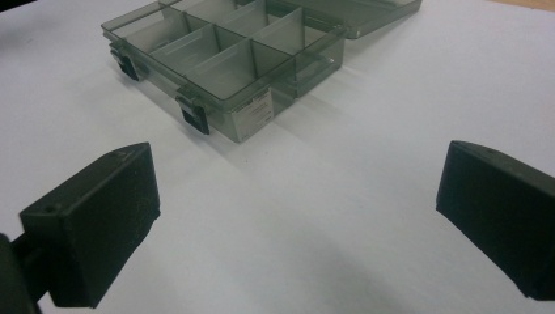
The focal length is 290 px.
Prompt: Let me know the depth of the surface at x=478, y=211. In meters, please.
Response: 0.077 m.

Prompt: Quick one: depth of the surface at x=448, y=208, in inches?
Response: 3.4 in.

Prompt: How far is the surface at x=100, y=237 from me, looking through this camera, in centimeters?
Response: 6.3 cm.

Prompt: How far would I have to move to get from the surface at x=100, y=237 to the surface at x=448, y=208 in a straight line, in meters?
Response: 0.095 m.

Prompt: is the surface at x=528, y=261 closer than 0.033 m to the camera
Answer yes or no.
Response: No.

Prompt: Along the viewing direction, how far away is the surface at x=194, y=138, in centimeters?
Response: 21.6 cm.

